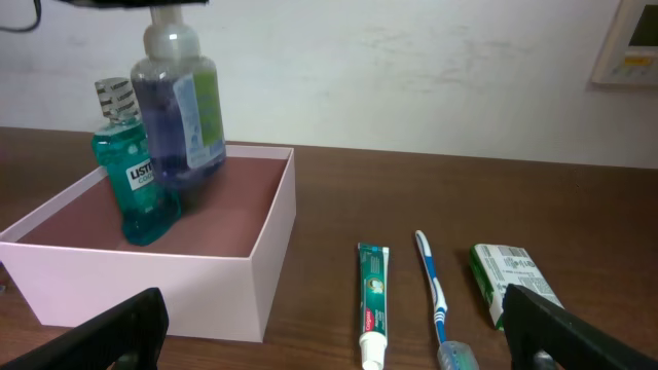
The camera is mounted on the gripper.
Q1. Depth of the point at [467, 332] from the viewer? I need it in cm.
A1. 28.6cm

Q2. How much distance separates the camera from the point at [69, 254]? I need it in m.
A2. 0.236m

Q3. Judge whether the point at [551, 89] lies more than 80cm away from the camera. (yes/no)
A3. no

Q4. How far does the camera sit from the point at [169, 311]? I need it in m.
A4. 0.261m

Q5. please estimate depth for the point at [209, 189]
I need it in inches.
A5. 16.8in

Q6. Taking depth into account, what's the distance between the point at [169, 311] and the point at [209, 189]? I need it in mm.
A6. 193mm

